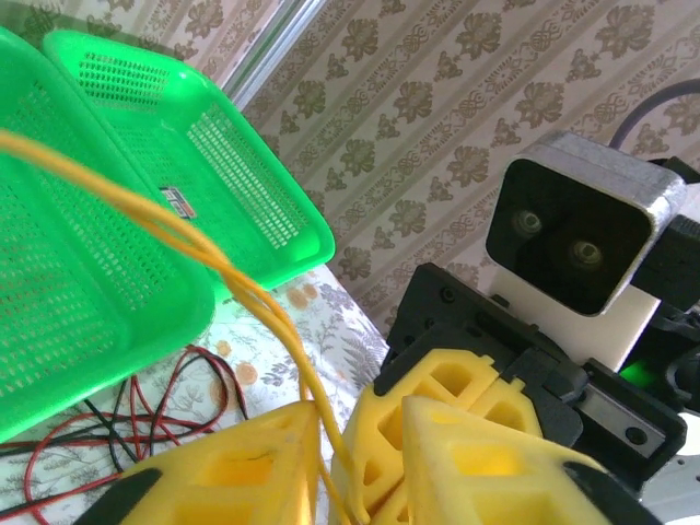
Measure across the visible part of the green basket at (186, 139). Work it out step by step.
True span ≈ 37.4 cm
Edge pixels: (101, 38), (300, 274)
Span in pixels = √((300 - 101)² + (274 - 38)²) = 309 px
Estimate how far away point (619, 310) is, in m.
0.133
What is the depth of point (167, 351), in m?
0.322
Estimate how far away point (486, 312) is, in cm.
15.0
